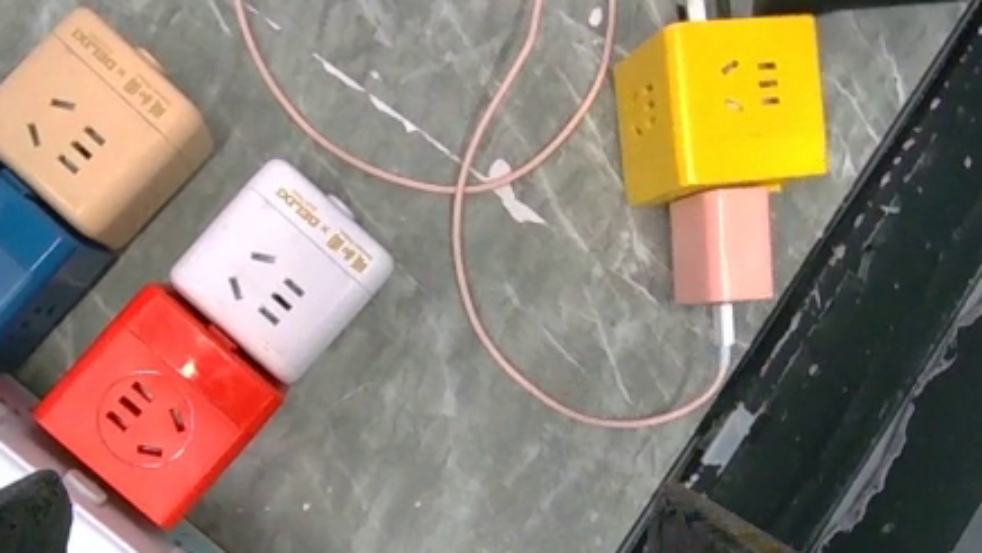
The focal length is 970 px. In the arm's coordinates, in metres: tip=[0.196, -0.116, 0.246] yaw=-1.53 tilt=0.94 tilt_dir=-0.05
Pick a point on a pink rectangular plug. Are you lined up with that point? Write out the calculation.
Pink rectangular plug: pixel (720, 219)
Going straight down, the gripper lands at: (308, 455)
Error right in the image ≈ 0.150 m
Error up in the image ≈ 0.089 m
Image right, in the arm's axes = (cos(yaw), sin(yaw)) = (cos(-1.53), sin(-1.53)) = (0.041, -0.999)
Image up, in the arm's axes = (-sin(yaw), cos(yaw)) = (0.999, 0.041)
Move = error right * image right + error up * image up = 0.150 * (0.041, -0.999) + 0.089 * (0.999, 0.041) = (0.095, -0.146) m
Target = tip + move = (0.196, -0.116) + (0.095, -0.146) = (0.291, -0.262) m
Length of the move = sqrt(0.095^2 + (-0.146)^2) = 0.174 m
Lined up (within 0.02 m)? 0.174 >= 0.02, so no
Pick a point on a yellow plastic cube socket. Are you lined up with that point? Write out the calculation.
Yellow plastic cube socket: pixel (720, 84)
Going straight down, the gripper lands at: (308, 455)
Error right in the image ≈ 0.144 m
Error up in the image ≈ 0.134 m
Image right, in the arm's axes = (cos(yaw), sin(yaw)) = (cos(-1.53), sin(-1.53)) = (0.041, -0.999)
Image up, in the arm's axes = (-sin(yaw), cos(yaw)) = (0.999, 0.041)
Move = error right * image right + error up * image up = 0.144 * (0.041, -0.999) + 0.134 * (0.999, 0.041) = (0.140, -0.138) m
Target = tip + move = (0.196, -0.116) + (0.140, -0.138) = (0.336, -0.254) m
Length of the move = sqrt(0.140^2 + (-0.138)^2) = 0.197 m
Lined up (within 0.02 m)? 0.197 >= 0.02, so no
